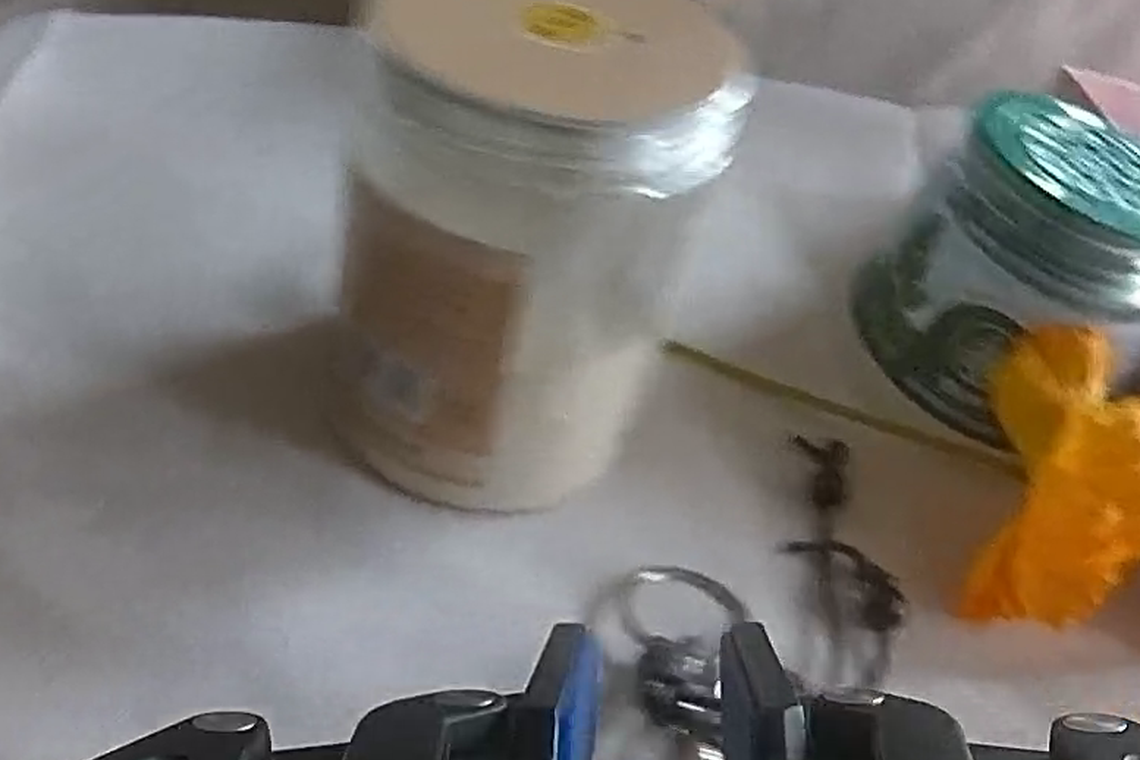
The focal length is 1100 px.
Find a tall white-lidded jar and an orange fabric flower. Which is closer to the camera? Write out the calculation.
Tall white-lidded jar: at (520, 238), depth ~ 19.2 cm
Orange fabric flower: at (1084, 487), depth ~ 23.7 cm
Compare the depths: 19.2 < 23.7
Closer: tall white-lidded jar
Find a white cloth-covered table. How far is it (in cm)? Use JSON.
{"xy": [65, 473], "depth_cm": 21.7}
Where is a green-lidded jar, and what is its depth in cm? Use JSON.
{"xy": [1048, 253], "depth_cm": 25.1}
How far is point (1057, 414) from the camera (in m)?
0.244
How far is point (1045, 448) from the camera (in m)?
0.244
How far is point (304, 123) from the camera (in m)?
0.326
